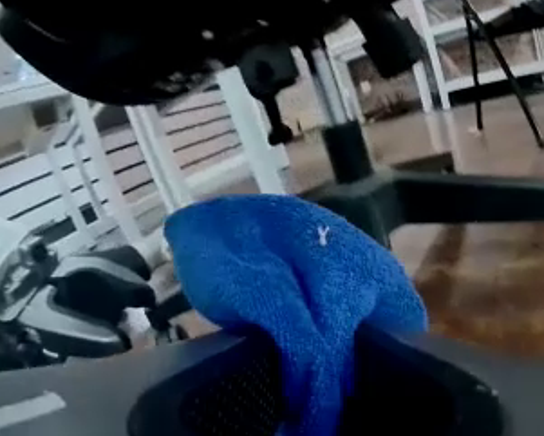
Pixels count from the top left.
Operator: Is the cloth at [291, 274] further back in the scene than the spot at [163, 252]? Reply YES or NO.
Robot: NO
